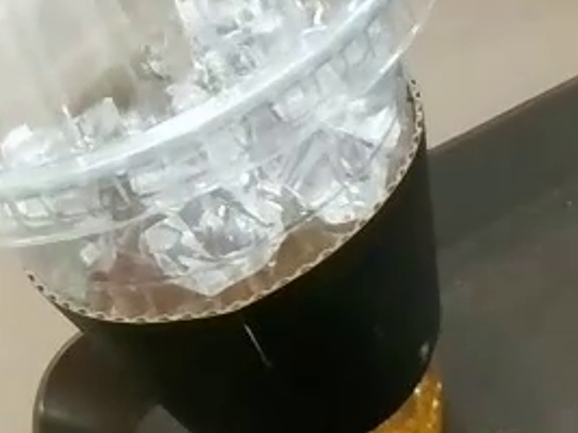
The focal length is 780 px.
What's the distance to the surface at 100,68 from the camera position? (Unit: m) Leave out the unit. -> 0.088
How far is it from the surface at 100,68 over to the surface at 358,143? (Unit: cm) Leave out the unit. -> 3.6
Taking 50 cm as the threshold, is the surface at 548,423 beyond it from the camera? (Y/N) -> N
